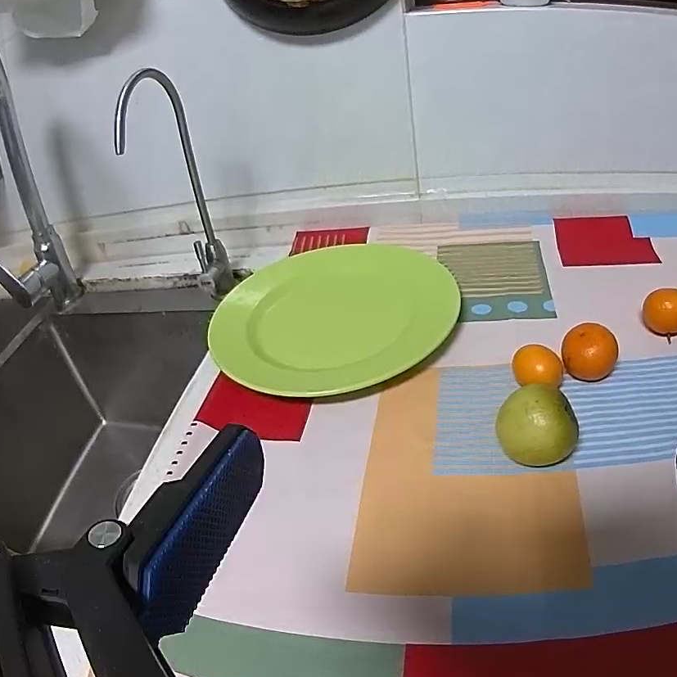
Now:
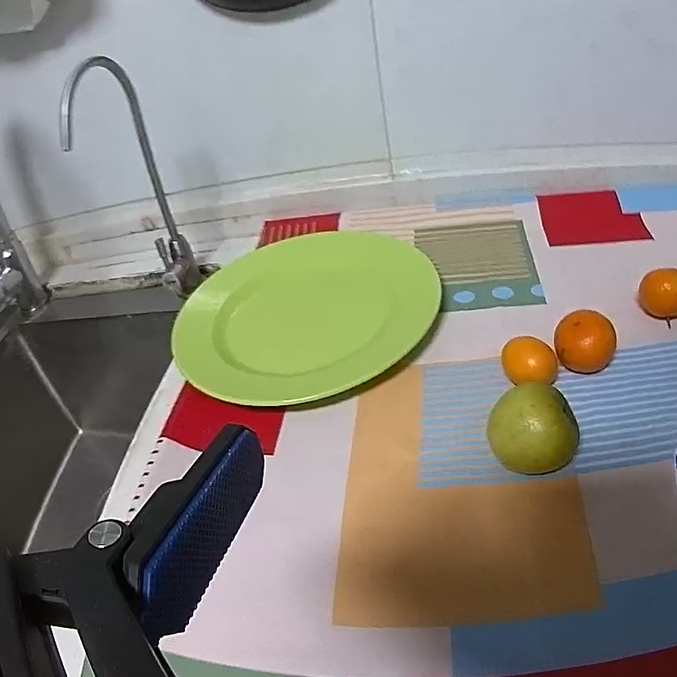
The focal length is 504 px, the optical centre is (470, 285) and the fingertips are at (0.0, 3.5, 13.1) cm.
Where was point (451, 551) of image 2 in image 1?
[457, 531]
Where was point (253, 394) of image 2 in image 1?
[283, 385]
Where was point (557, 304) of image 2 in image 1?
[566, 318]
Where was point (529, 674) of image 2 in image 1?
[522, 644]
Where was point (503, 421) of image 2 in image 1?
[510, 416]
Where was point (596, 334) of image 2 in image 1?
[599, 345]
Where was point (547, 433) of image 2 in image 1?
[549, 427]
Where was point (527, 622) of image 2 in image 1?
[523, 596]
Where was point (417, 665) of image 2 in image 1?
[420, 630]
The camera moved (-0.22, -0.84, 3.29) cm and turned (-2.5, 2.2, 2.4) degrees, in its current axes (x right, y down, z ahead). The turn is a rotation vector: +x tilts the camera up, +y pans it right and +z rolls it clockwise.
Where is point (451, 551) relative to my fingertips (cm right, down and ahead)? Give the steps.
In image 1: (457, 531)
Lens distortion: too large to triangulate
Depth ≈ 22.4 cm
Right of the camera ≈ -0.9 cm
Down from the camera ≈ 13.1 cm
Offset = (right, down, depth) - fingertips = (-0.9, 13.1, 22.4) - (0.0, 3.5, 13.1) = (-0.9, 9.6, 9.3) cm
Is that point where the fingertips would close? no
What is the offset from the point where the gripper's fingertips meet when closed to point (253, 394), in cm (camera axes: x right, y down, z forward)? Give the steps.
In image 1: (283, 385)
Lens distortion: too large to triangulate
Depth ≈ 29.8 cm
Right of the camera ≈ -14.0 cm
Down from the camera ≈ 7.0 cm
Offset = (right, down, depth) - fingertips = (-14.0, 7.0, 29.8) - (0.0, 3.5, 13.1) = (-14.0, 3.5, 16.7) cm
Is that point where the fingertips would close? no
